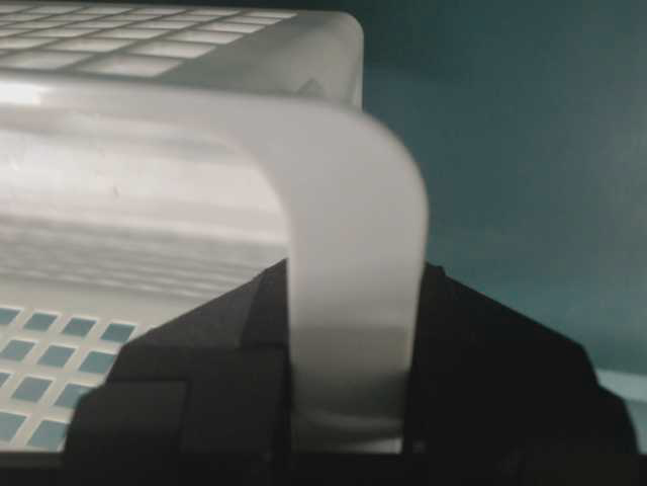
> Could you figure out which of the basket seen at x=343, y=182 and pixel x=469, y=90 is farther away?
pixel x=469, y=90
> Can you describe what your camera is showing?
A close-up of a white plastic basket with square holes, its curved rim or handle between black gripper fingers, against a dark teal background.
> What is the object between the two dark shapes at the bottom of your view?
It is the rounded white rim or handle of a plastic basket.
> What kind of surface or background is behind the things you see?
A plain dark teal surface
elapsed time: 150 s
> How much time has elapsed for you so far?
150 seconds have elapsed.
